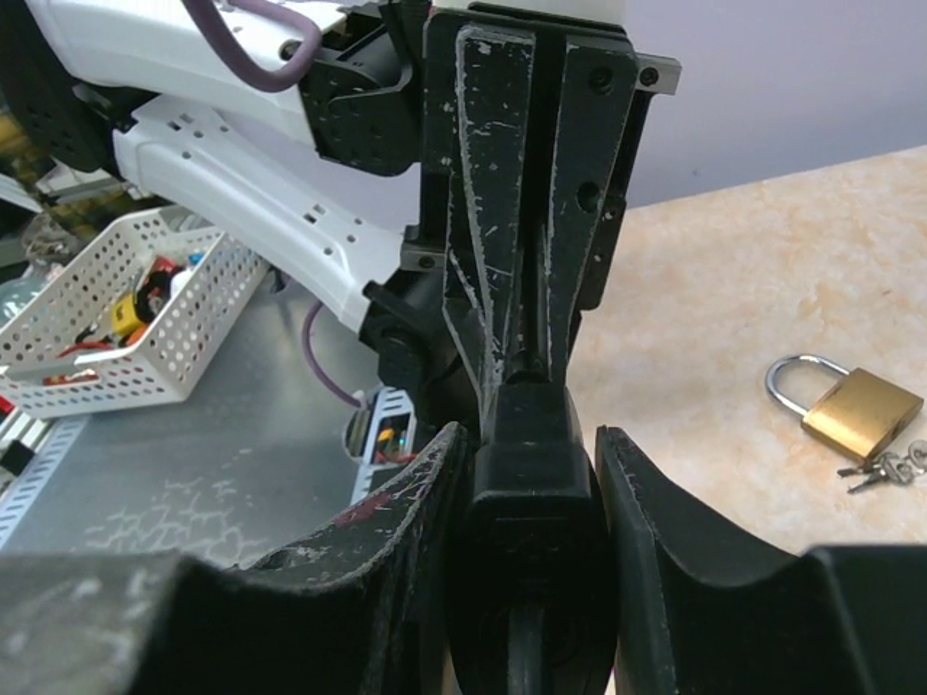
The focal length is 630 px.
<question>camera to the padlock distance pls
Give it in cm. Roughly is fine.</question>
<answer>43</answer>
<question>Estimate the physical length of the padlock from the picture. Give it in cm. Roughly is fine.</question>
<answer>10</answer>
